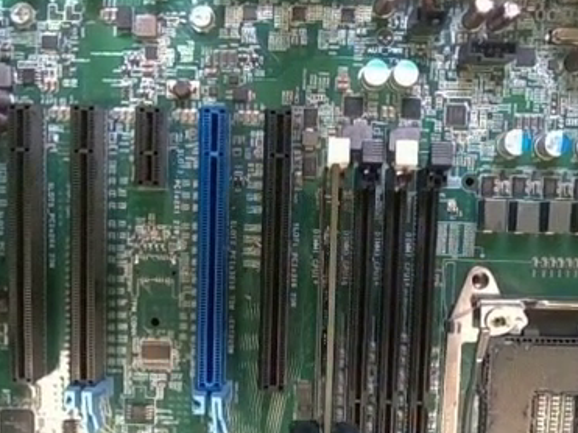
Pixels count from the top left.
Need depth of the point at (176, 173) from the camera.
1) 30.4 cm
2) 20.1 cm

2) 20.1 cm

what is distance of the point at (162, 24) to the camera
1) 7.1 cm
2) 14.2 cm
3) 10.0 cm
4) 20.1 cm

4) 20.1 cm

From where this photo was taken, how far away is the big square chip holder at (553, 411)?
1) 43.5 cm
2) 93.7 cm
3) 201.7 cm
4) 20.2 cm

4) 20.2 cm

Distance of the point at (535, 195) from the lens?
1) 43.3 cm
2) 20.3 cm

2) 20.3 cm

For this image, determine the depth of the point at (577, 189).
1) 37.8 cm
2) 70.3 cm
3) 20.3 cm
4) 10.9 cm

3) 20.3 cm

the depth at the point at (193, 150)?
1) 20.1 cm
2) 37.1 cm
3) 68.4 cm

1) 20.1 cm

